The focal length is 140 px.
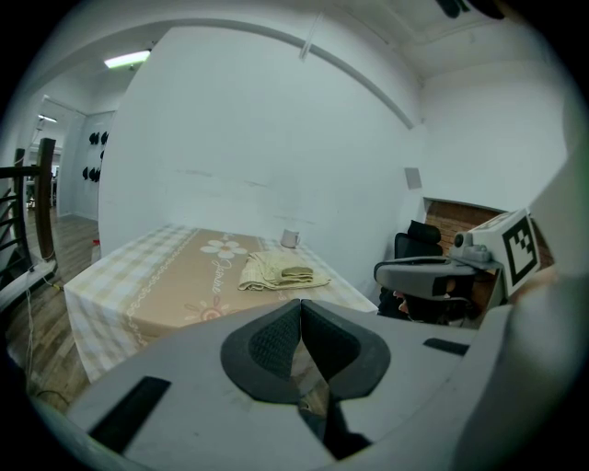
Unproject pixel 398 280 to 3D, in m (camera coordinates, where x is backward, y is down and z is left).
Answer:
(-0.120, 0.047, -0.104)

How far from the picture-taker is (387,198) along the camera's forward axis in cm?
108.6

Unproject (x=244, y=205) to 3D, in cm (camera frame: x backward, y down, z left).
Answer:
(-71.0, -15.3, 28.3)

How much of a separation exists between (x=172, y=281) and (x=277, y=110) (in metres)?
0.905

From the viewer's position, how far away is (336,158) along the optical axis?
2.697ft

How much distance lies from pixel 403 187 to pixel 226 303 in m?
1.609

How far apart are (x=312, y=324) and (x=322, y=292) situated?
1.060 ft

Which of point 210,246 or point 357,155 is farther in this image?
point 357,155

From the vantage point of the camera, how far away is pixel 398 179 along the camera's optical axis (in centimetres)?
108.5

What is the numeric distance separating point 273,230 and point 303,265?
0.432 meters

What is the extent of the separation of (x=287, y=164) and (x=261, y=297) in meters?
0.692

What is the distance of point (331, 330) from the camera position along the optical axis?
0.223ft

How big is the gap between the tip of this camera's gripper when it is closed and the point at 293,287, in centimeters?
27.9

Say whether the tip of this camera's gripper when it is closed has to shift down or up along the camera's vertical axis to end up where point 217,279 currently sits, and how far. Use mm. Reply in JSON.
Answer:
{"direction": "down", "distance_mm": 65}

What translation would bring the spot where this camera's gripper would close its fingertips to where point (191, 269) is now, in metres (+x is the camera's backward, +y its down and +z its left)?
(-0.209, 0.045, 0.295)

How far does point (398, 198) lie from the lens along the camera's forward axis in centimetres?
114.4

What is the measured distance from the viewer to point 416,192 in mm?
1104

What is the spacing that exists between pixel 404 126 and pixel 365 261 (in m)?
1.425

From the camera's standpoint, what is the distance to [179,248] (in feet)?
1.299

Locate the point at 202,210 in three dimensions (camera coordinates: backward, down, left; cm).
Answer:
(-63.8, -12.5, 49.1)

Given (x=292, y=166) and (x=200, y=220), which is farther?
(x=292, y=166)

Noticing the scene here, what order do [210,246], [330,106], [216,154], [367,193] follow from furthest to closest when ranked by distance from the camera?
[367,193]
[330,106]
[216,154]
[210,246]

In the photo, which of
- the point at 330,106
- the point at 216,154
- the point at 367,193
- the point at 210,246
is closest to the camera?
the point at 210,246

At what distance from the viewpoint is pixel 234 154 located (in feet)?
2.039

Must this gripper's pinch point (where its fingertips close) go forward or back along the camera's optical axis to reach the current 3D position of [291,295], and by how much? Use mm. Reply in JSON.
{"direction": "forward", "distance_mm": 230}

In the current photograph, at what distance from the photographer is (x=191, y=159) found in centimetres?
55.2
